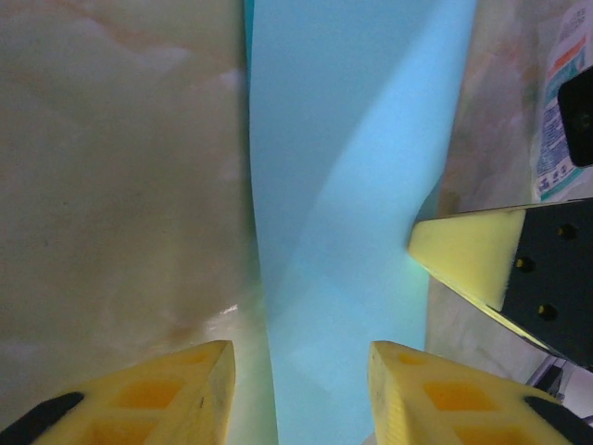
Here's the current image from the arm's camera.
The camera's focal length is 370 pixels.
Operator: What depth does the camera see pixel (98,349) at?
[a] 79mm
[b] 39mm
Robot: a
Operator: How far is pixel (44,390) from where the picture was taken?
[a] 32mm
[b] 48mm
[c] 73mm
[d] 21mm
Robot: c
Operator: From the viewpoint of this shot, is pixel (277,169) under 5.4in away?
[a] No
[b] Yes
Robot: b
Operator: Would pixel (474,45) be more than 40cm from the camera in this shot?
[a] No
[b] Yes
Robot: a
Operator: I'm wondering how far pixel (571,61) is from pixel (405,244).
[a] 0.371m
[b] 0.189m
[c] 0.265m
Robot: b
